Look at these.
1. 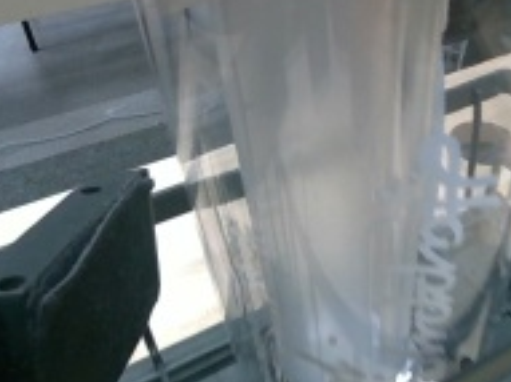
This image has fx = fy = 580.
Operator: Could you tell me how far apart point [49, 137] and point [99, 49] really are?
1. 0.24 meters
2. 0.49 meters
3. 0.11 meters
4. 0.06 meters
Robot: 2
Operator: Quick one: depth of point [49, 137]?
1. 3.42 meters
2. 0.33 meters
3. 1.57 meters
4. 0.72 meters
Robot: 3
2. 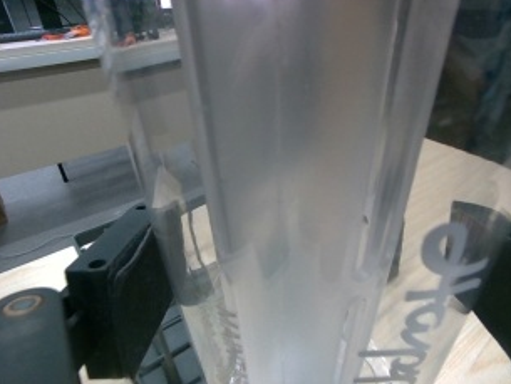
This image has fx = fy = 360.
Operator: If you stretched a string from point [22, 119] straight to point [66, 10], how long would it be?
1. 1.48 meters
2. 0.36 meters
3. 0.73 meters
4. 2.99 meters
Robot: 3
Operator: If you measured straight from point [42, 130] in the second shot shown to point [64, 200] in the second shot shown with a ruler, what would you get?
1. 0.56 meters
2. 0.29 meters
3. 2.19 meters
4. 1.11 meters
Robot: 1
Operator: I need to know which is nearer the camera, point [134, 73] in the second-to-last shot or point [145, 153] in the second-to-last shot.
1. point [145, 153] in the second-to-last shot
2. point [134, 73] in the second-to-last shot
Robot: 1
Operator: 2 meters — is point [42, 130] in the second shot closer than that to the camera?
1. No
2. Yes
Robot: 2
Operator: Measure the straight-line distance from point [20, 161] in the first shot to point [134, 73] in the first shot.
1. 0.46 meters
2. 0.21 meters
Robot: 1
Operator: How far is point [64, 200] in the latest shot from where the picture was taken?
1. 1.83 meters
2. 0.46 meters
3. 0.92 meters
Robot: 1
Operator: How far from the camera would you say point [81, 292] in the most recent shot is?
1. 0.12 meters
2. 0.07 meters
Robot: 2
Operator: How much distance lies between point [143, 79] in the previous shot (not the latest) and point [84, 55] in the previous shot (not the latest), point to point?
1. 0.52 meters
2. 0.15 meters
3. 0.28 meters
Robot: 3
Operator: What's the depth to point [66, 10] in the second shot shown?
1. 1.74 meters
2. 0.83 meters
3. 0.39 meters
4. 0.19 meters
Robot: 1
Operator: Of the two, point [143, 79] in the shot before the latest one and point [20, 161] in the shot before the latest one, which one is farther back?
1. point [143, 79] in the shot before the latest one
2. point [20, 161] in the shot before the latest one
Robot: 1
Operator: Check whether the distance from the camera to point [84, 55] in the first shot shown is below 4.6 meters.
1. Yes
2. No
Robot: 1
